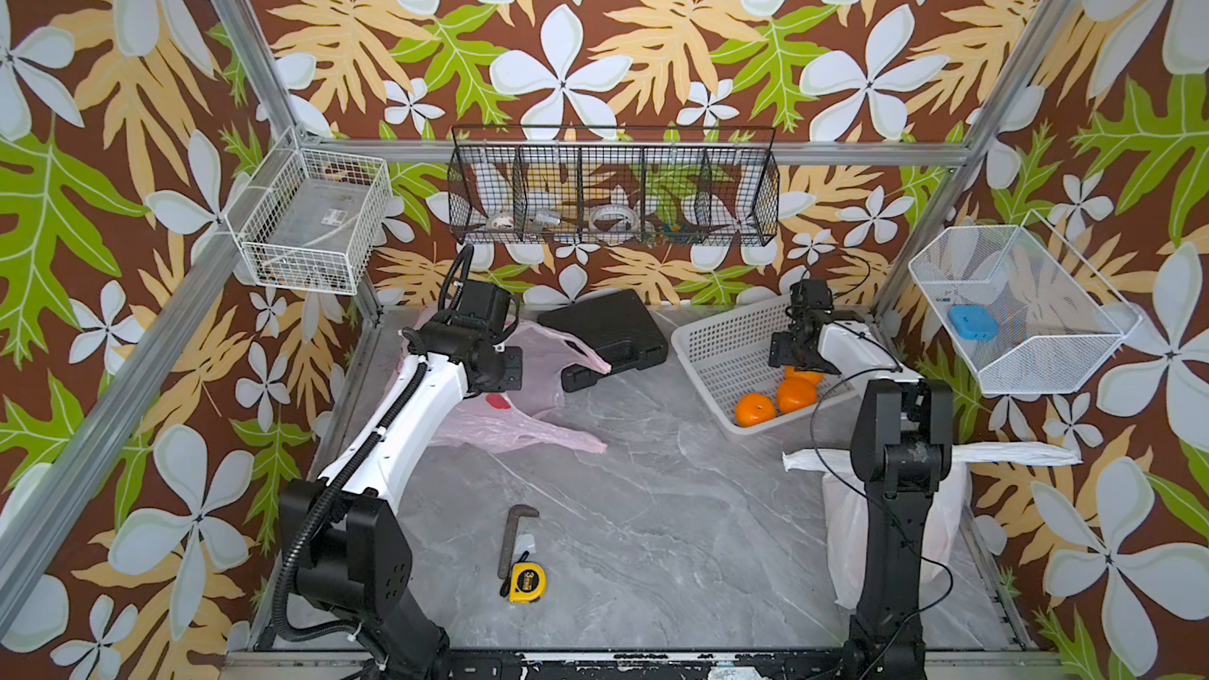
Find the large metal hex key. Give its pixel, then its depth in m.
(515, 512), 0.915 m
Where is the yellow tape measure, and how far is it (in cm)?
(528, 584), 82.3 cm
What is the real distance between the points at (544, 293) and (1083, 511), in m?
1.012
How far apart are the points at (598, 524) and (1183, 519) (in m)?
0.737
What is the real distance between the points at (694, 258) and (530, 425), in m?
0.550
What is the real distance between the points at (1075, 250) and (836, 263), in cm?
45.7
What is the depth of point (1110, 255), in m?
0.693
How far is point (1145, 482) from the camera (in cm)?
64.3
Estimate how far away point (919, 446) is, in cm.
62.6
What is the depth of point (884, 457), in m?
0.620
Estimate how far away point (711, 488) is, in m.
0.952
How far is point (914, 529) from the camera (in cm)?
63.9
